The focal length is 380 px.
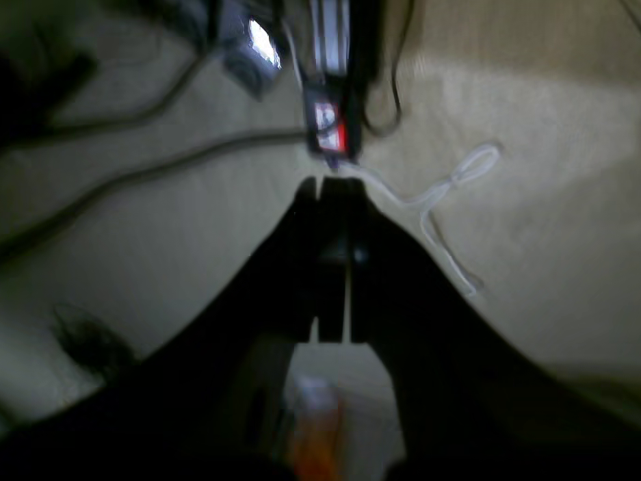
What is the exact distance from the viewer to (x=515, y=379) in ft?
0.182

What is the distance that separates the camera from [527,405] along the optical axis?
51 mm

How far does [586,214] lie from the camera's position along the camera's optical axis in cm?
22.9

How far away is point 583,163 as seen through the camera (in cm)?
21.3

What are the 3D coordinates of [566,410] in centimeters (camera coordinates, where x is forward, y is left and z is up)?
(5.0, -3.4, -2.3)

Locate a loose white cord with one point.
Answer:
(436, 193)

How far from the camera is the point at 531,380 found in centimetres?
5.5

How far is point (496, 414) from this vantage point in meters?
0.049

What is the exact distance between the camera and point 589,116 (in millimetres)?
198

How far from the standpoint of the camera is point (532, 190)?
9.08 inches
